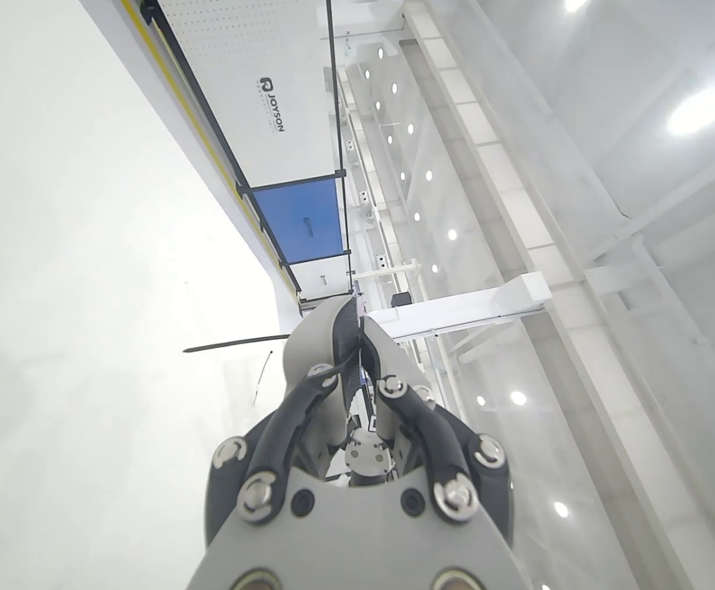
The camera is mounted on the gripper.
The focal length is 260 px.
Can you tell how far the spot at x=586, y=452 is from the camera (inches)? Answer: 107.6 in
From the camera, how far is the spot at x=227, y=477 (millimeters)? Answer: 63 mm
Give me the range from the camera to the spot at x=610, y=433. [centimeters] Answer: 240.6 cm
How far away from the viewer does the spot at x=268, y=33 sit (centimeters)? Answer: 120.3 cm
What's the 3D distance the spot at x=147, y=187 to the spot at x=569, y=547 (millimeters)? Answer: 4803 mm
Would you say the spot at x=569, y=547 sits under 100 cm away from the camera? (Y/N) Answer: N
